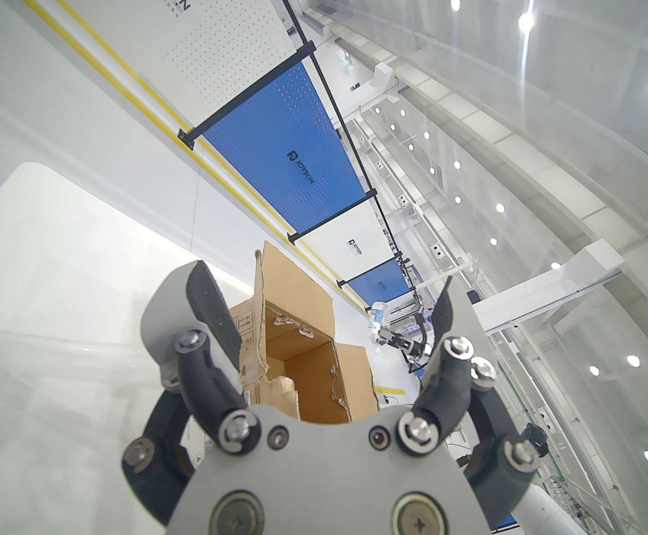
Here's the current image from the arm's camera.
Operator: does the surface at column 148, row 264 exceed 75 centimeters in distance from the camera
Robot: no
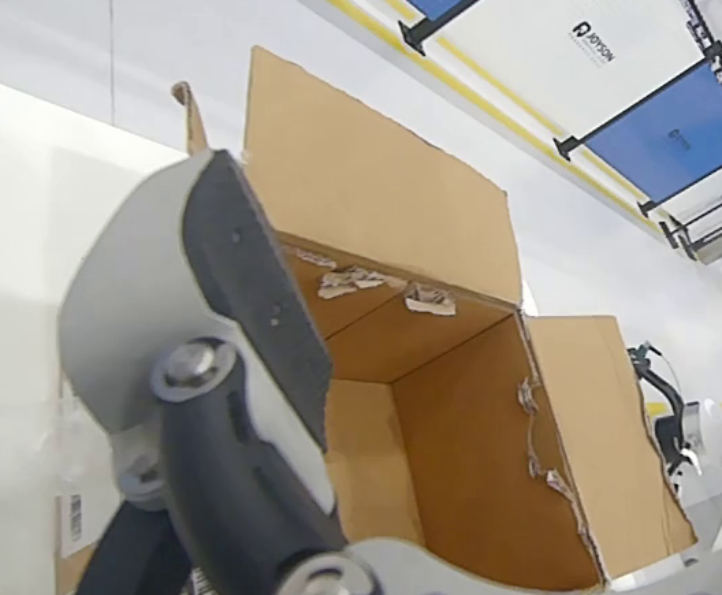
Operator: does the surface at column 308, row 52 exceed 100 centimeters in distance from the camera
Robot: yes
